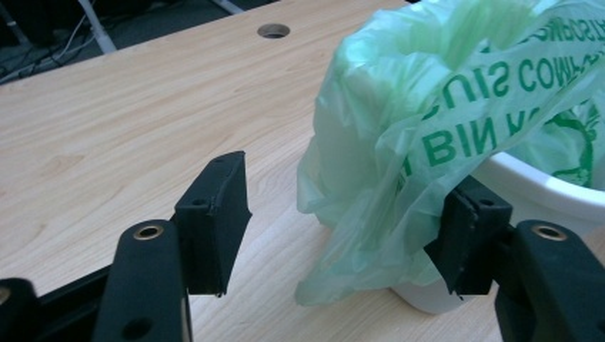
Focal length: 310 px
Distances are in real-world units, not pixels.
The estimated distance from the point at (498, 163) to the point at (6, 91) is 50.3 cm.
The point at (204, 244) sits 7.6 cm from the camera.
The camera is separated from the point at (230, 23) by 48.7 cm.
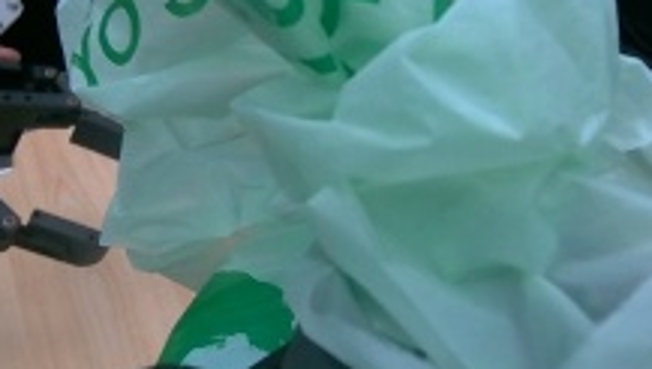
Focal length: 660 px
The estimated distance from the point at (545, 79) to the point at (539, 268) is 2.1 cm.
The point at (545, 79) sits 6.9 cm from the camera.
The camera is separated from the point at (395, 160) by 6.9 cm.
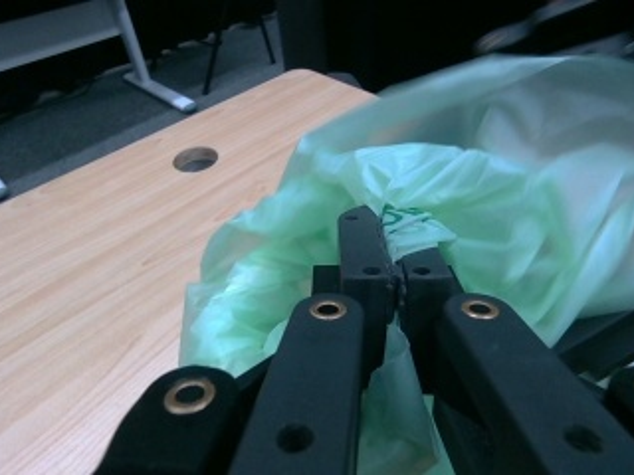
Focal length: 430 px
The estimated distance from the point at (351, 64) to the point at (278, 319) is 133.7 cm.
The point at (351, 64) sits 133.4 cm from the camera.
The camera is separated from the point at (506, 94) by 12.2 cm.
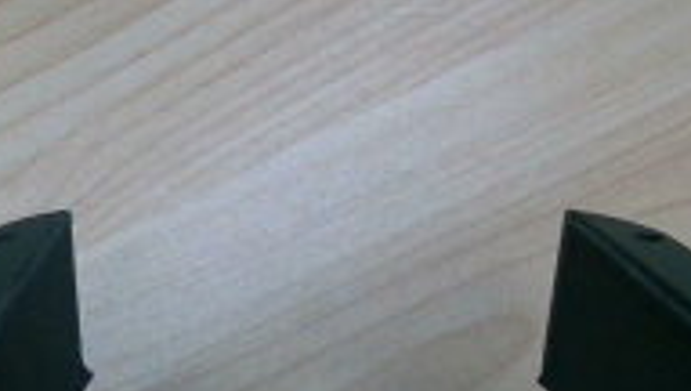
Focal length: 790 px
The estimated distance from the point at (197, 363) to the point at (9, 334) is 4.6 cm.
The point at (9, 334) sits 7.2 cm from the camera.
The camera is separated from the point at (197, 363) by 11.5 cm.
